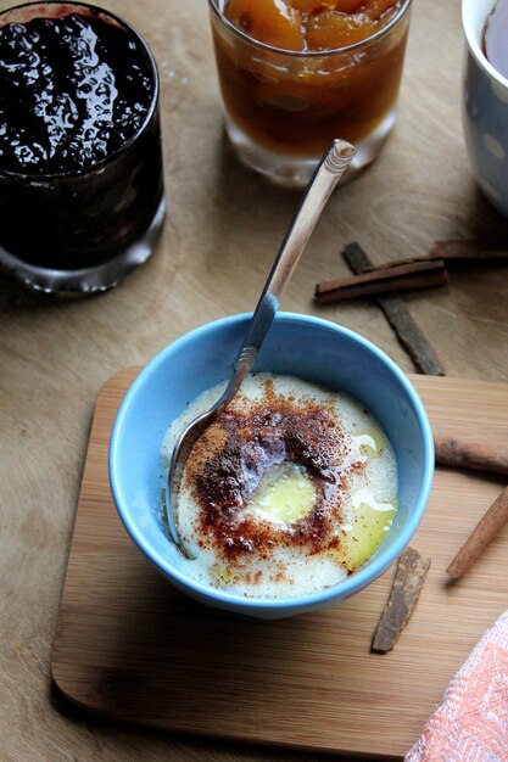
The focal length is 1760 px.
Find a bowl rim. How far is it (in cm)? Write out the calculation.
Pixel: (277, 601)
Edges: (111, 448), (425, 504)
Apparent span = sqrt((425 - 111)**2 + (504 - 448)**2) = 319 px
Actual span ~ 11.1 cm
Depth = focal length * actual span / apparent span = 1760 * 11.1 / 319 = 61.2 cm
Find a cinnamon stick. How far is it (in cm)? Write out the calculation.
Pixel: (384, 281)
Edges: (316, 293), (446, 270)
Apparent span = sqrt((446 - 316)**2 + (293 - 270)**2) = 132 px
Actual span ~ 5.7 cm
Depth = focal length * actual span / apparent span = 1760 * 5.7 / 132 = 76.0 cm
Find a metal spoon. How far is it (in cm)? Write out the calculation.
Pixel: (262, 308)
Edges: (174, 542), (342, 140)
Apparent span = sqrt((342 - 174)**2 + (542 - 140)**2) = 436 px
Actual span ~ 16.3 cm
Depth = focal length * actual span / apparent span = 1760 * 16.3 / 436 = 65.8 cm
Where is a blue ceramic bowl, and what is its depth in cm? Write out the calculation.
Pixel: (280, 357)
Edges: (110, 459), (426, 418)
Apparent span = sqrt((426 - 110)**2 + (459 - 418)**2) = 319 px
Actual span ~ 12.0 cm
Depth = focal length * actual span / apparent span = 1760 * 12.0 / 319 = 66.2 cm
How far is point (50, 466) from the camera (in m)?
0.724
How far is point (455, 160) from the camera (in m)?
0.791
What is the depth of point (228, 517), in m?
0.652
